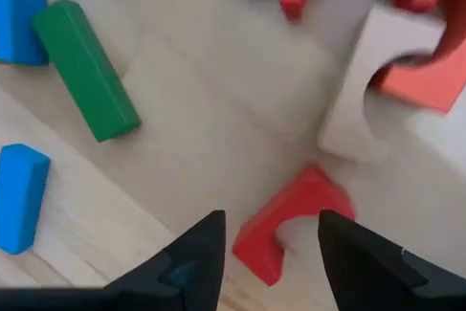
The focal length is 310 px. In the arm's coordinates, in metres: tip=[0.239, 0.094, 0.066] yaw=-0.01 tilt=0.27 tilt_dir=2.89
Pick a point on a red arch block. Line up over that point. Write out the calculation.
Red arch block: at (312, 194)
Going straight down, the gripper lands at: (292, 183)
Error right in the picture ≈ 0.009 m
Error up in the picture ≈ -0.003 m
Picture right, in the arm's axes = (cos(yaw), sin(yaw)) = (cos(-0.01), sin(-0.01)) = (1.000, -0.010)
Picture up, in the arm's axes = (-sin(yaw), cos(yaw)) = (0.010, 1.000)
Move = error right × picture right + error up × picture up = 0.009 × (1.000, -0.010) + (-0.003) × (0.010, 1.000) = (0.009, -0.003) m
New position = tip + move = (0.239, 0.094) + (0.009, -0.003) = (0.248, 0.091) m
Distance to move = √(0.009² + (-0.003)²) = 0.009 m
Already lined up (within 0.02 m)? 0.009 < 0.02, so yes
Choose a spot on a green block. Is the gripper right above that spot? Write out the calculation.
Green block: at (63, 29)
Going straight down, the gripper lands at: (292, 183)
Error right in the picture ≈ -0.126 m
Error up in the picture ≈ 0.074 m
Picture right, in the arm's axes = (cos(yaw), sin(yaw)) = (cos(-0.01), sin(-0.01)) = (1.000, -0.010)
Picture up, in the arm's axes = (-sin(yaw), cos(yaw)) = (0.010, 1.000)
Move = error right × picture right + error up × picture up = -0.126 × (1.000, -0.010) + 0.074 × (0.010, 1.000) = (-0.125, 0.075) m
New position = tip + move = (0.239, 0.094) + (-0.125, 0.075) = (0.114, 0.169) m
Distance to move = √((-0.125)² + 0.075²) = 0.146 m
Lined up (within 0.02 m)? 0.146 ≥ 0.02, so no
